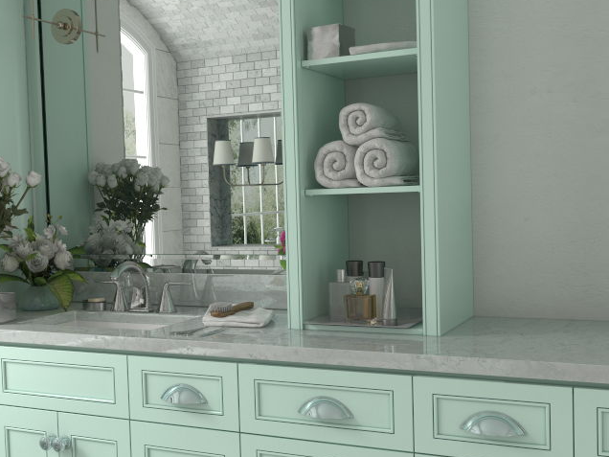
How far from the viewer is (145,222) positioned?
350 centimetres

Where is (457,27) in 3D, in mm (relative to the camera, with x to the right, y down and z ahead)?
(489, -647, 2793)

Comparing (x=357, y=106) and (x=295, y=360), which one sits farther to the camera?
(x=357, y=106)

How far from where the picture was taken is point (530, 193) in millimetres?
2881

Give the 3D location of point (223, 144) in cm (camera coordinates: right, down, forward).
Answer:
(-32, -33, 333)

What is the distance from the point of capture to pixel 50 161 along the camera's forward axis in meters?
3.68

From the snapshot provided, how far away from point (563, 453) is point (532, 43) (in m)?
1.36

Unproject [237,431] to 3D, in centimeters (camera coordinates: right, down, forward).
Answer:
(-20, 61, 254)

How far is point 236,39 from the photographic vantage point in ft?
10.8

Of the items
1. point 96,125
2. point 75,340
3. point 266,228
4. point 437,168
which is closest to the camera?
point 437,168

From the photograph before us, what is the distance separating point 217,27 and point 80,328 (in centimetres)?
129

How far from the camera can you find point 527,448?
2.21 m

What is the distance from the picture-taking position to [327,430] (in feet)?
7.95

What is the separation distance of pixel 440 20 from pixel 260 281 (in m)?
1.21

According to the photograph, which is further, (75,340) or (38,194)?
(38,194)

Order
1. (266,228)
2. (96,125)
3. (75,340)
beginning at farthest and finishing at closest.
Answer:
1. (96,125)
2. (266,228)
3. (75,340)

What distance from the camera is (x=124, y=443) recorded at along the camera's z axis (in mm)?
2713

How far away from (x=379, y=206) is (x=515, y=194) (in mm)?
474

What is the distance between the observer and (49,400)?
283cm

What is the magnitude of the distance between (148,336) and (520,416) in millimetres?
1151

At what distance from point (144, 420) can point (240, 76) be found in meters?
1.37

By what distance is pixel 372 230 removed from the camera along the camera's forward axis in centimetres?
310

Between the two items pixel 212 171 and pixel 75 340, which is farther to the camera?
pixel 212 171
